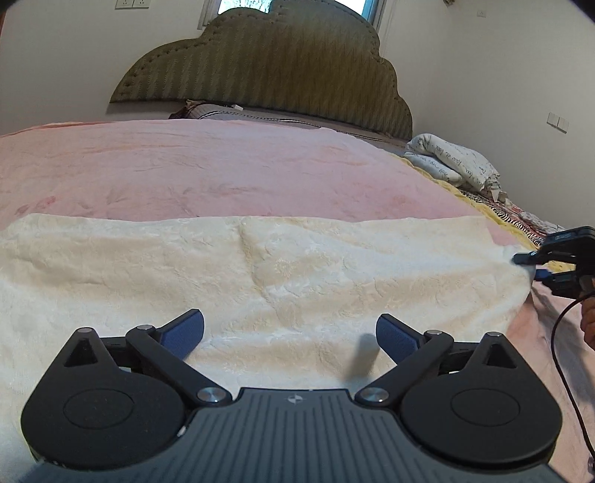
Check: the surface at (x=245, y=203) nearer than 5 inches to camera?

no

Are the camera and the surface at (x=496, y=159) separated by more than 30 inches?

yes

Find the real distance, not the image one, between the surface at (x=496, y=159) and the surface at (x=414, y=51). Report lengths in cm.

My estimate is 103.8 centimeters.

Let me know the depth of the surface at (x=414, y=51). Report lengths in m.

Somewhere near 1.605 meters.

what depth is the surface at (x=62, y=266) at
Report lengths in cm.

Estimated at 13.6 centimeters.

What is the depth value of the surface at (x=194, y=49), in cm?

Somewhere near 97.6 centimeters.

